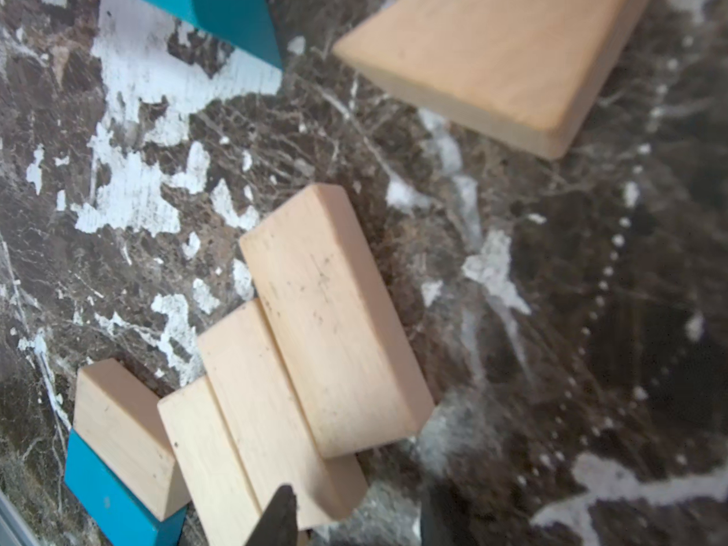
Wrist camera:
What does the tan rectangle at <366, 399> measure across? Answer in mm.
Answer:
31 mm
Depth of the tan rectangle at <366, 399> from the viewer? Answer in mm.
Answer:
92 mm
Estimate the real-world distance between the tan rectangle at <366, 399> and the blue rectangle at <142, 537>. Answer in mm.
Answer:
121 mm
